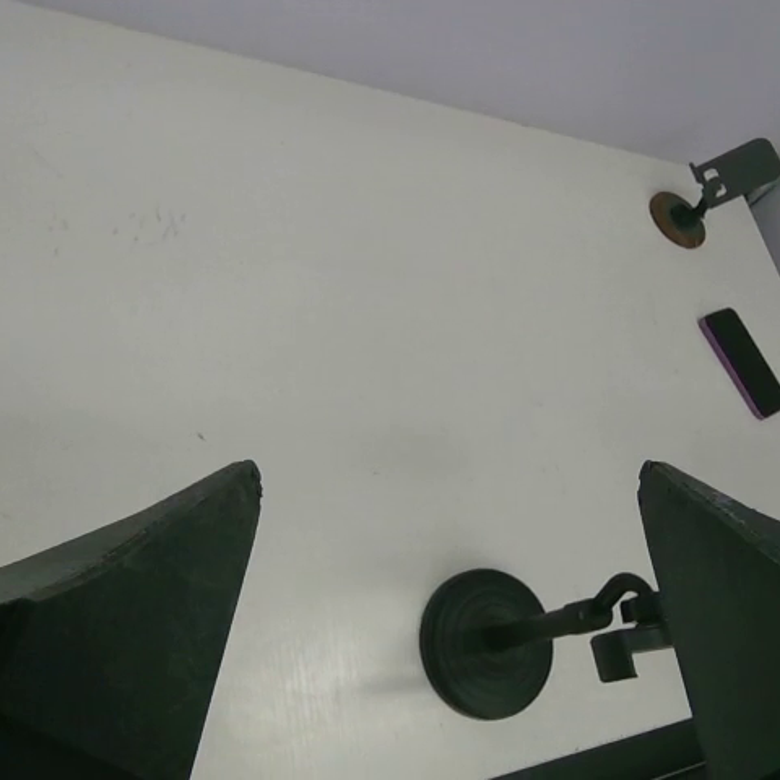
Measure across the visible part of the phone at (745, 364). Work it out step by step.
Physical size ≈ 14.4 cm
Opposite edges: (714, 312), (774, 412)
Size in the image = √((774 - 714)² + (412 - 312)²) = 117 px
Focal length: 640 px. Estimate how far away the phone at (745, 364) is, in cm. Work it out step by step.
Distance = focal length · physical size / size in the image = 640 · 14.4 / 117 = 78.8 cm
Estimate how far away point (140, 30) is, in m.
0.61
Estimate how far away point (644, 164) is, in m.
0.90
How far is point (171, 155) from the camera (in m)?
0.56
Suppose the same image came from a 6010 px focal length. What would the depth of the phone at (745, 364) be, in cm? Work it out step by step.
Distance = focal length · physical size / size in the image = 6010 · 14.4 / 117 = 739.7 cm
